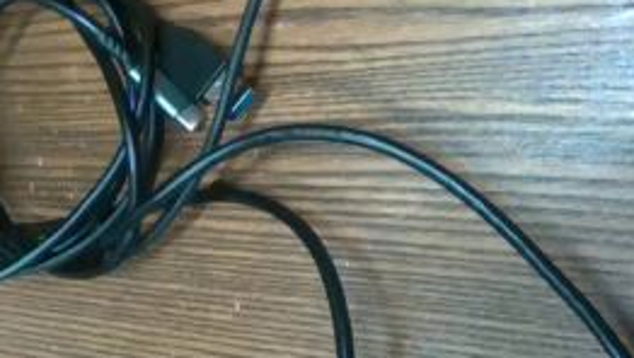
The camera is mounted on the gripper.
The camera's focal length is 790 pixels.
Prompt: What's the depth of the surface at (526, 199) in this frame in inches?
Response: 9

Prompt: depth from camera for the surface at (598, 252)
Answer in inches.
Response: 8

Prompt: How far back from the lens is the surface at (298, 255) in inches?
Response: 10

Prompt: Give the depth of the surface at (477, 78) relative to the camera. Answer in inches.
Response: 9

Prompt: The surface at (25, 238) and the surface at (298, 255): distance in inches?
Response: 4

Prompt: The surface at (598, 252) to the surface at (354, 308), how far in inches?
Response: 3

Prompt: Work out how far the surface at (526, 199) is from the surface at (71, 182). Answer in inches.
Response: 6

